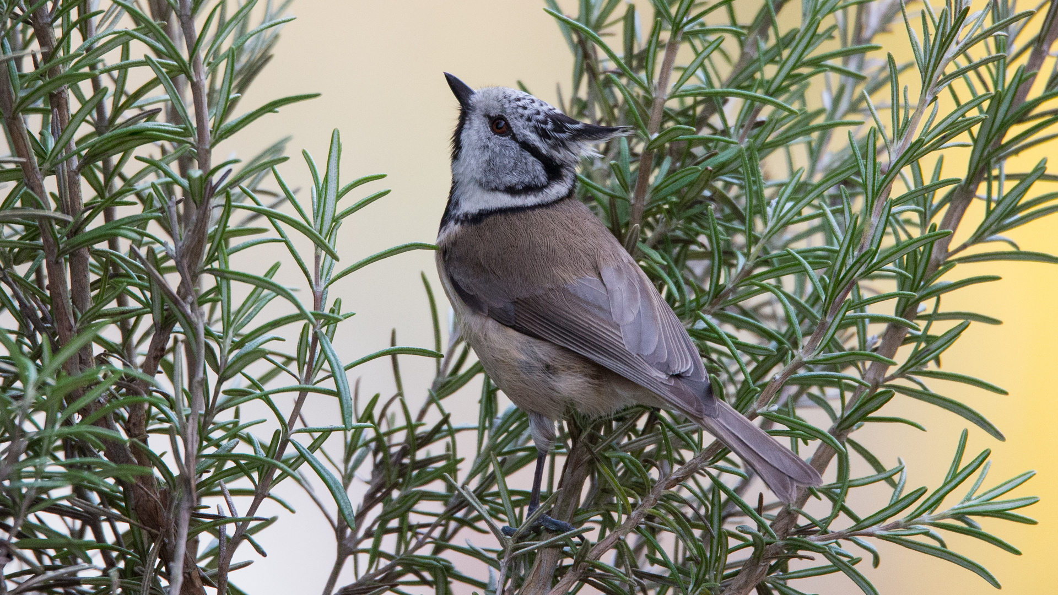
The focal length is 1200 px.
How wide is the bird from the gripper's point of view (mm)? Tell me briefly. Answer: Best guess: 37 mm.
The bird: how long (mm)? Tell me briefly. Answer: About 113 mm, I think.
